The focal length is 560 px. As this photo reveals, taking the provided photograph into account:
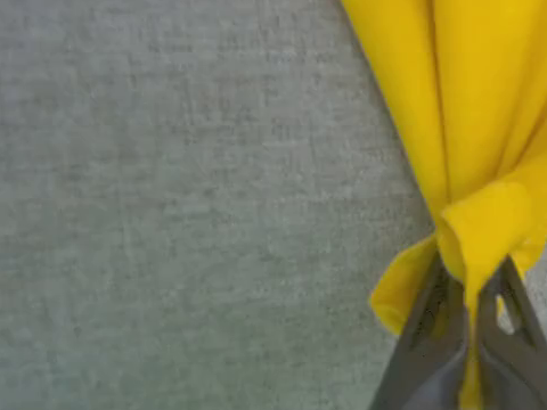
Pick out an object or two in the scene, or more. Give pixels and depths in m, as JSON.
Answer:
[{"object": "garment", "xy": [545, 3], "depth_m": 0.110}]

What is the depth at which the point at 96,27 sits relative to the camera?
12.4 cm

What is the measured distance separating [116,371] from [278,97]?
6.6cm

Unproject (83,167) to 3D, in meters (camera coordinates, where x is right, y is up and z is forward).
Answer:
(-0.035, 0.007, 0.125)

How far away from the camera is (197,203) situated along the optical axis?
12.6cm

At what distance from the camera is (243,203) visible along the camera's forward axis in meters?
0.13

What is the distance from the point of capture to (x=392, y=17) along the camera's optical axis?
0.373ft

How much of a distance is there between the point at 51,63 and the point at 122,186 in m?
0.03

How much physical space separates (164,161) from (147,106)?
11 mm

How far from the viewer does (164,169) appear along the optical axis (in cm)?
12.5

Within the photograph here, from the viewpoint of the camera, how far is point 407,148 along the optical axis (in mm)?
117

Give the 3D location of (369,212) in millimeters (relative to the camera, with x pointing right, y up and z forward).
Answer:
(21, -1, 126)

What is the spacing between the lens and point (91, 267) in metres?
0.13

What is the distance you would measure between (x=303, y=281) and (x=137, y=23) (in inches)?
2.43

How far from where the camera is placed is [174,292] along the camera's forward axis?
0.416ft
